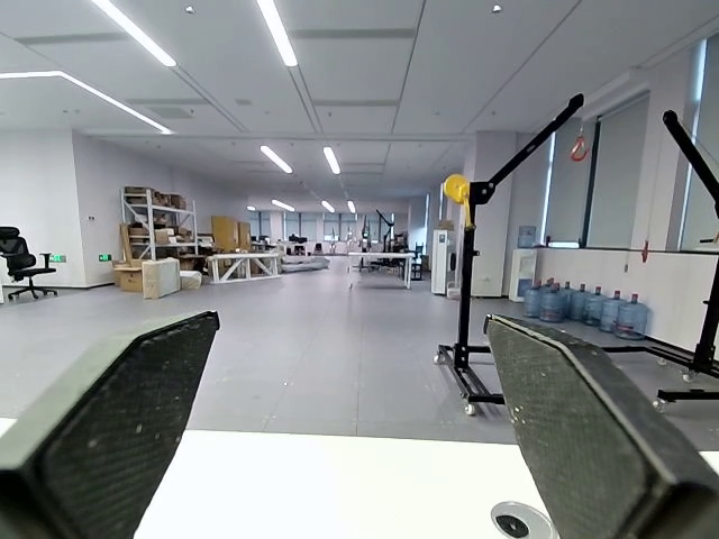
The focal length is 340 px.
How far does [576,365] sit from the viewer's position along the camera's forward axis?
0.062 meters

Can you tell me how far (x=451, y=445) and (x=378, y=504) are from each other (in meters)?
0.148

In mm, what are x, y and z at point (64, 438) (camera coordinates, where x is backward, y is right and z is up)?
(-47, -41, -20)

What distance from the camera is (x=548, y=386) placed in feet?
0.227

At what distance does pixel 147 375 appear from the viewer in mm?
66

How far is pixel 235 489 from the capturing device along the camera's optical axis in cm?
36.9

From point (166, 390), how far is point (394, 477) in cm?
37.7

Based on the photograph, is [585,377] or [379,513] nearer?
[585,377]

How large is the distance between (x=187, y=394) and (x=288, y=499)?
0.335 metres

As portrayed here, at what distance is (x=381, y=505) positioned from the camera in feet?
1.143

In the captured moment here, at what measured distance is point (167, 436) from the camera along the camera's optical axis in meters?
0.074

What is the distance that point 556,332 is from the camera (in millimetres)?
72

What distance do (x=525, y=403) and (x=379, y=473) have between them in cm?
36.9

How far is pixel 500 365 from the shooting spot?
9.0 centimetres

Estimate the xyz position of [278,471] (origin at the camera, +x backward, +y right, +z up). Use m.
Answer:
(-0.396, -0.094, -0.205)

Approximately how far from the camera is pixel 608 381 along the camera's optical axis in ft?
0.191

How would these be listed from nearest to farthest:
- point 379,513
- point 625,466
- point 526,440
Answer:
point 625,466, point 526,440, point 379,513

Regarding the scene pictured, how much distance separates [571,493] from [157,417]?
8.1 centimetres

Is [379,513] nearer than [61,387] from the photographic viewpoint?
No

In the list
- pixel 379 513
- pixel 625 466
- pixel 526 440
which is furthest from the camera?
pixel 379 513

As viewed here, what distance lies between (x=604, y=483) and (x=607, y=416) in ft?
0.035

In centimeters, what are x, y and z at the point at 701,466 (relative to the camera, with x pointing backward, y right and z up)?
(-4.4, 4.5, -2.3)
